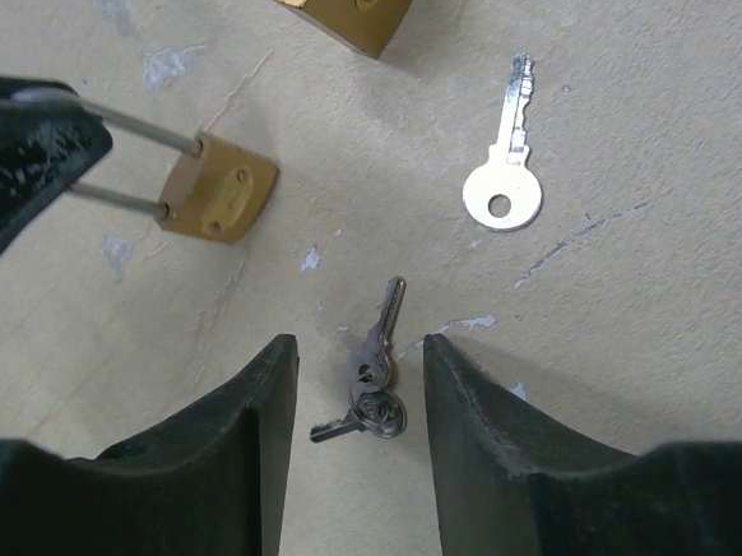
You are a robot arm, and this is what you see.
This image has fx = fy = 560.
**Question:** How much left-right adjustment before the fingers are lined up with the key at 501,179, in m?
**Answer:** 0.036 meters to the right, roughly.

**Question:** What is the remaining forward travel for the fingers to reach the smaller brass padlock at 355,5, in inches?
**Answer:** Still 2.1 inches.

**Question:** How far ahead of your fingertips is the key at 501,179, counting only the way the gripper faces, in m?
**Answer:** Close to 0.029 meters.

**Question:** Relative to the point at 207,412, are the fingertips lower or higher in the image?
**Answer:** The fingertips are higher in the image.

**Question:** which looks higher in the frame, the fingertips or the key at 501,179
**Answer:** In the frame, the key at 501,179 appears higher than the fingertips.

